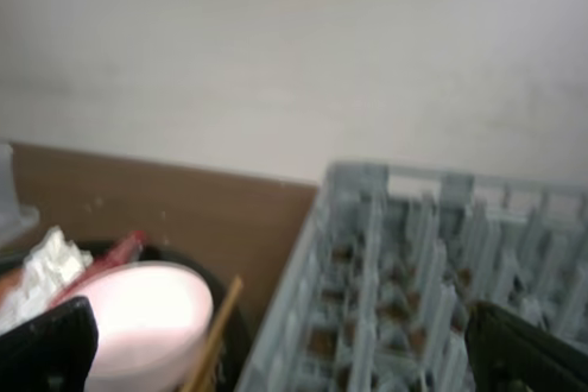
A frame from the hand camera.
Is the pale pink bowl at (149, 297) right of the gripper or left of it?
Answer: left
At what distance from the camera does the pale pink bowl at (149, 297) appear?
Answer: ~34.5 cm
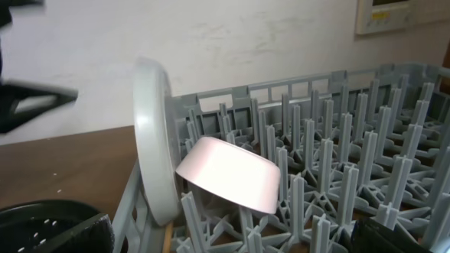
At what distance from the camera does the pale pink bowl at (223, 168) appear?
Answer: ~23.6 cm
